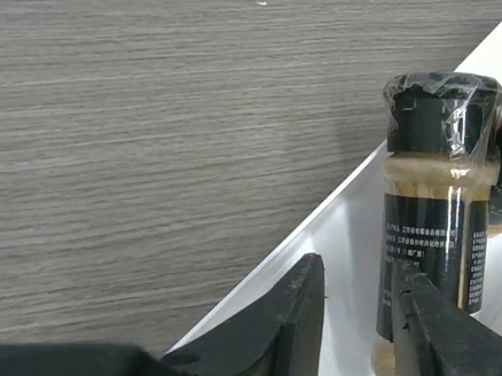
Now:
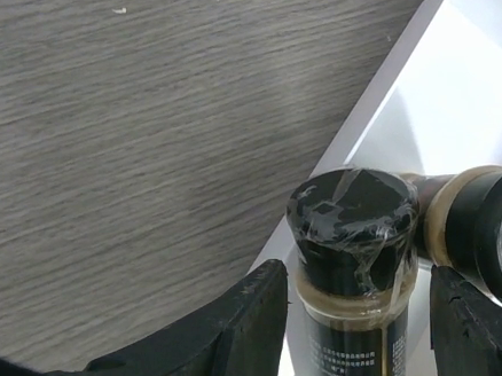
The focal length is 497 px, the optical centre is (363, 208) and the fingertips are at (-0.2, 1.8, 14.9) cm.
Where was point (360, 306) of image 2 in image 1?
[443, 167]
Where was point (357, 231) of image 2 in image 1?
[450, 76]
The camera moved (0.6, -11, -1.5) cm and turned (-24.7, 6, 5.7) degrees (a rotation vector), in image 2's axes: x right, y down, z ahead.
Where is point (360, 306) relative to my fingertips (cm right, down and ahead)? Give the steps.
In image 1: (443, 167)
Lens distortion: small
With the camera's turn undone = (443, 167) rotated by (24.7, -6, -5.7) degrees = (380, -77)
Parallax in y = -77 - 306 = -383 px
Pixels from centre = -77 - 208 = -285 px
Depth = (focal length * move down - pixels from centre * move ahead) / parallax = (497 * (-11) - (-285) * (-1.5)) / (-383) = (-5467 - 427.5) / (-383) = -5894.5 / (-383) = 15.4 cm
Right of the camera = (x - centre x) * depth / focal length = (360 - 363) * 15.4 / 497 = -0.1 cm
Down from the camera = (y - centre y) * depth / focal length = (306 - 208) * 15.4 / 497 = 3.0 cm
From the fingertips = (right, down, depth) - fingertips = (-0.1, 3.0, 15.4) - (-0.2, 1.8, 14.9) = (0.1, 1.2, 0.5) cm
Between the fingers? maybe
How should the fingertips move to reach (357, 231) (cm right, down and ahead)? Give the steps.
In image 1: (450, 76)
Lens distortion: small
With the camera's turn undone = (450, 76) rotated by (24.7, -6, -5.7) degrees = (382, -207)
Parallax in y = -207 - 231 = -438 px
Pixels from centre = -207 - 208 = -415 px
Depth = (focal length * move down - pixels from centre * move ahead) / parallax = (497 * (-11) - (-415) * (-1.5)) / (-438) = (-5467 - 622.5) / (-438) = -6089.5 / (-438) = 13.9 cm
Right of the camera = (x - centre x) * depth / focal length = (357 - 363) * 13.9 / 497 = -0.2 cm
Down from the camera = (y - centre y) * depth / focal length = (231 - 208) * 13.9 / 497 = 0.6 cm
From the fingertips = (right, down, depth) - fingertips = (-0.2, 0.6, 13.9) - (-0.2, 1.8, 14.9) = (0.0, -1.2, -1.0) cm
Between the fingers? maybe
